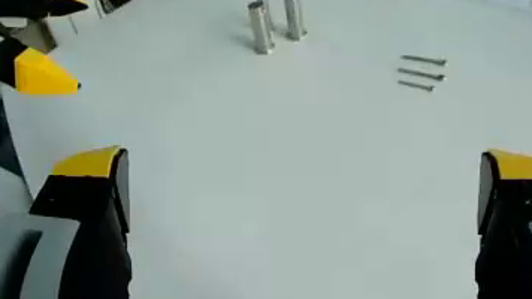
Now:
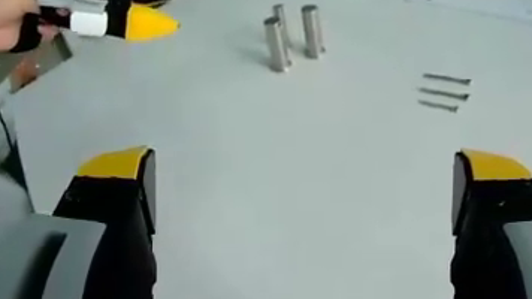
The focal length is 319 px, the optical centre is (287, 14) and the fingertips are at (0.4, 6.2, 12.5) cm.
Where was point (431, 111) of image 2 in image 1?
[408, 92]
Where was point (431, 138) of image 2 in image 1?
[411, 120]
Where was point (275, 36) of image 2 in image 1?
[259, 20]
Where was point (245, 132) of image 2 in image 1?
[231, 112]
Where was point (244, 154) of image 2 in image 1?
[230, 134]
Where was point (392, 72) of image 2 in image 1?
[372, 55]
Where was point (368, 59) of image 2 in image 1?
[348, 41]
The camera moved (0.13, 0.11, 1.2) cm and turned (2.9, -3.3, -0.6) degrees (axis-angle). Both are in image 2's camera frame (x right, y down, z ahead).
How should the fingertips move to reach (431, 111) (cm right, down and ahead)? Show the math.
Match in image 1: (408, 92)
Lens distortion: too large to triangulate
Estimated depth ≈ 27.3 cm
Right of the camera ≈ 13.7 cm
Down from the camera ≈ 9.3 cm
From the fingertips = (right, down, depth) − fingertips = (13.7, 9.3, 27.3) − (0.4, 6.2, 12.5) = (13.3, 3.1, 14.8) cm
Between the fingers? no
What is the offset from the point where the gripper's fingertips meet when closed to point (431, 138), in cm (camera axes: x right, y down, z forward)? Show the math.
Match in image 1: (411, 120)
Lens distortion: too large to triangulate
Estimated depth ≈ 24.4 cm
Right of the camera ≈ 12.6 cm
Down from the camera ≈ 10.8 cm
From the fingertips = (right, down, depth) − fingertips = (12.6, 10.8, 24.4) − (0.4, 6.2, 12.5) = (12.2, 4.6, 11.9) cm
Between the fingers? no
